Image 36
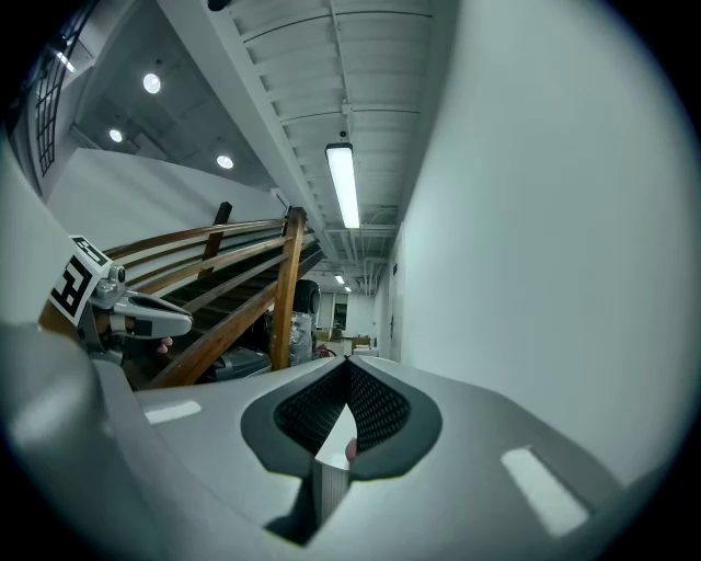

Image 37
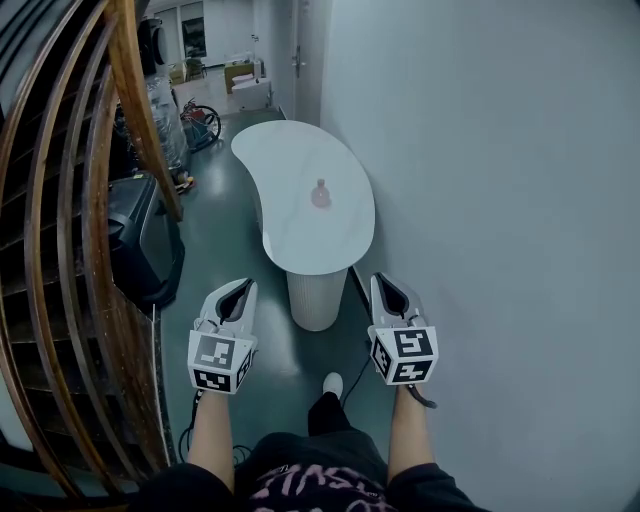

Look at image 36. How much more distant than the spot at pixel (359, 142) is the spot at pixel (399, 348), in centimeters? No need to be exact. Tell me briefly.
By about 34 cm.
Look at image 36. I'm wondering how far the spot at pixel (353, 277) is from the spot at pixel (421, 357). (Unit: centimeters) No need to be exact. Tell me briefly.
Looks like 322 cm.
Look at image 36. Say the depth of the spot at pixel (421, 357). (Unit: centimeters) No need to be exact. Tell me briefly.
That's 91 cm.
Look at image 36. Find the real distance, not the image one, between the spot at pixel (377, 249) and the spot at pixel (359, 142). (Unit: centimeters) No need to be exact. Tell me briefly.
Somewhere around 192 cm.
